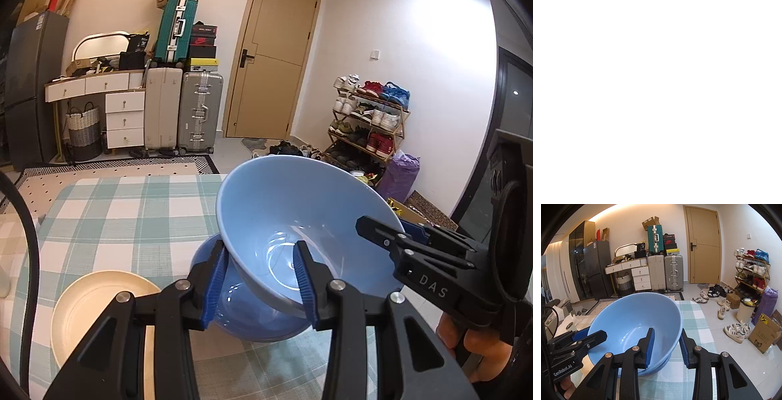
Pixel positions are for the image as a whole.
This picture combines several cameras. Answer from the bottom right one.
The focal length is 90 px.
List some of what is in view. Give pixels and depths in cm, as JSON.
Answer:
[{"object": "light blue bowl", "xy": [631, 315], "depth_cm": 21.6}]

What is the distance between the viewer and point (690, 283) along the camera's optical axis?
2608 millimetres

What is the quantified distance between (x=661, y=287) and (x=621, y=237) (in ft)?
6.232

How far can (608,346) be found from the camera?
15.8cm

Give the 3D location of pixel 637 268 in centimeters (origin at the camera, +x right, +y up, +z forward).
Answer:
(-61.9, 89.1, 185.4)

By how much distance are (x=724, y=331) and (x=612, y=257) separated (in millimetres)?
3111

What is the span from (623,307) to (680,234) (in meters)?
2.603

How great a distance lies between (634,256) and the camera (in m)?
1.820

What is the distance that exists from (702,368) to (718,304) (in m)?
1.833

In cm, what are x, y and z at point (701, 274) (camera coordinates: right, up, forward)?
(105.5, 101.2, 246.4)

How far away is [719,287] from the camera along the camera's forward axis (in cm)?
194.1

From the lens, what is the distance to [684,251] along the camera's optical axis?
213.1 centimetres

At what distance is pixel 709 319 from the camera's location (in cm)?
126.8

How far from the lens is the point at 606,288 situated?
2.041m

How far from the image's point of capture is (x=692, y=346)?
3.31 inches

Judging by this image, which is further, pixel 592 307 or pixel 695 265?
pixel 695 265

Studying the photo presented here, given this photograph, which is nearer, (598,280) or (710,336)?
(710,336)

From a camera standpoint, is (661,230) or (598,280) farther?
(598,280)
